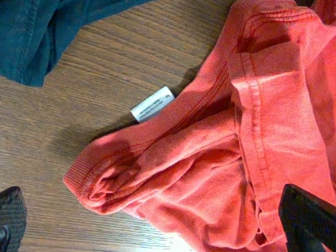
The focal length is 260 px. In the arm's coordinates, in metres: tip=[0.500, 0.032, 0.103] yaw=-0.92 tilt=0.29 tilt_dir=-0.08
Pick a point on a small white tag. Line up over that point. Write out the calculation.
Small white tag: pixel (153, 104)
Spot straight below the gripper: (125, 116)
Gap right in the image ~ 0.021 m
Gap up in the image ~ 0.009 m
Image right, in the arm's axes = (cos(yaw), sin(yaw)) = (cos(-0.92), sin(-0.92)) = (0.606, -0.796)
Image up, in the arm's axes = (-sin(yaw), cos(yaw)) = (0.796, 0.606)
Move = gap right * image right + gap up * image up = 0.021 * (0.606, -0.796) + 0.009 * (0.796, 0.606) = (0.020, -0.011) m
Goal = tip + move = (0.500, 0.032) + (0.020, -0.011) = (0.520, 0.021) m
Length of the move = sqrt(0.020**2 + (-0.011)**2) = 0.023 m
Lined up before the move (within 0.02 m)? 0.023 >= 0.02, so no
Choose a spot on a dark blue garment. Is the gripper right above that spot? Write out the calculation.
Dark blue garment: pixel (81, 9)
Spot straight below the gripper: (125, 116)
Gap right in the image ~ -0.027 m
Gap up in the image ~ 0.072 m
Image right, in the arm's axes = (cos(yaw), sin(yaw)) = (cos(-0.92), sin(-0.92)) = (0.606, -0.796)
Image up, in the arm's axes = (-sin(yaw), cos(yaw)) = (0.796, 0.606)
Move = gap right * image right + gap up * image up = -0.027 * (0.606, -0.796) + 0.072 * (0.796, 0.606) = (0.041, 0.065) m
Goal = tip + move = (0.500, 0.032) + (0.041, 0.065) = (0.541, 0.097) m
Length of the move = sqrt(0.041**2 + 0.065**2) = 0.077 m
Lined up (within 0.02 m)? 0.077 >= 0.02, so no
